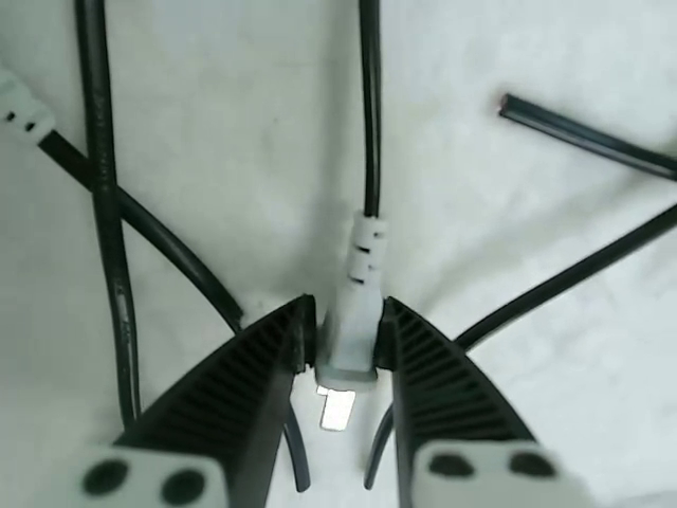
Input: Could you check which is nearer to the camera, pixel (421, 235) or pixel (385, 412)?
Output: pixel (421, 235)
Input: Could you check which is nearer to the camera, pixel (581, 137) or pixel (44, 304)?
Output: pixel (581, 137)
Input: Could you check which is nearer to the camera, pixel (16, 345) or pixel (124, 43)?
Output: pixel (124, 43)
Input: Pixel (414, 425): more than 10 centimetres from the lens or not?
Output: No.
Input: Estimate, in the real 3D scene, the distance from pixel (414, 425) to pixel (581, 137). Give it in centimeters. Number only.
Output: 7.1
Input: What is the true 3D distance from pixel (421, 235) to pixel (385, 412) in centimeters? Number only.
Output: 5.8
